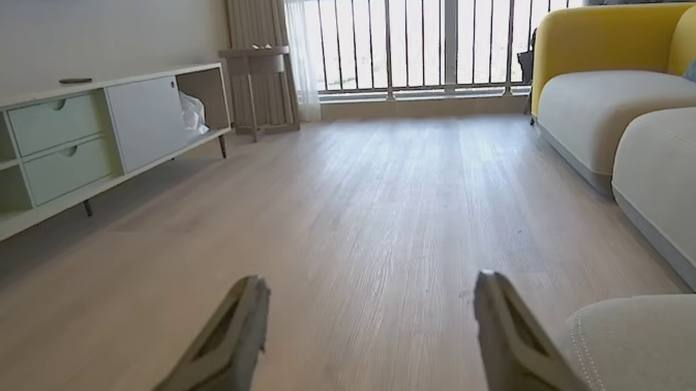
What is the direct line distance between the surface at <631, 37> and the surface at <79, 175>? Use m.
approx. 2.517 m
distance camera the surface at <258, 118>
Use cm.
approx. 348.4 cm
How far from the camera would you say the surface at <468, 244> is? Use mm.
approx. 1496 mm
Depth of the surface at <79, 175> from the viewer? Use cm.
approx. 174.3 cm
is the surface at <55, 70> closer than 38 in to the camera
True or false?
false
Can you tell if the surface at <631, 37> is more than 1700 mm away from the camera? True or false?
true
